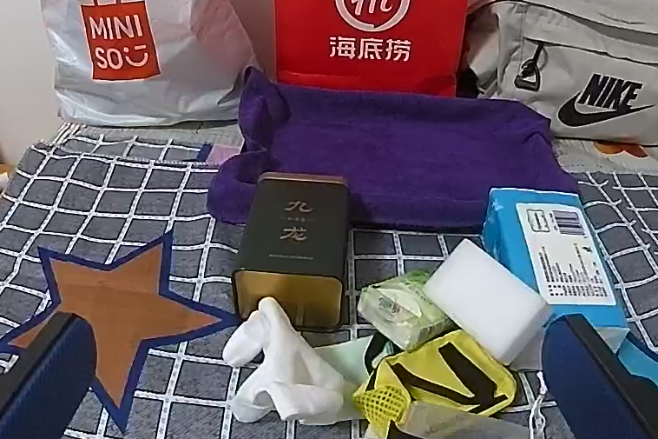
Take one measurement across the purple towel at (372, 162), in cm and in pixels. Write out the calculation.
True size ≈ 35.2 cm
Edges: (241, 148), (576, 186)
Apparent size = √((576 - 241)² + (186 - 148)²) = 337 px
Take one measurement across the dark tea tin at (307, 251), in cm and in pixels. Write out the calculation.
True size ≈ 7.8 cm
Edges: (239, 248), (347, 254)
Apparent size = √((347 - 239)² + (254 - 248)²) = 108 px
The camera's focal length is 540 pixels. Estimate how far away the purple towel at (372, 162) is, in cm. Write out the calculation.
Distance from the camera = focal length × true size / apparent size = 540 × 35.2 / 337 = 56.4 cm
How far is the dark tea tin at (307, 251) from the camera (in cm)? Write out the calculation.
Distance from the camera = focal length × true size / apparent size = 540 × 7.8 / 108 = 39.0 cm
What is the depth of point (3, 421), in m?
0.069
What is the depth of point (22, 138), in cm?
84.4
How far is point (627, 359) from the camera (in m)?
0.367
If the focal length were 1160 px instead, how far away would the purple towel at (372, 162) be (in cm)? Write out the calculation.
Distance from the camera = focal length × true size / apparent size = 1160 × 35.2 / 337 = 121.2 cm
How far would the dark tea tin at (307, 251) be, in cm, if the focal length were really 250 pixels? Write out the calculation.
Distance from the camera = focal length × true size / apparent size = 250 × 7.8 / 108 = 18.1 cm
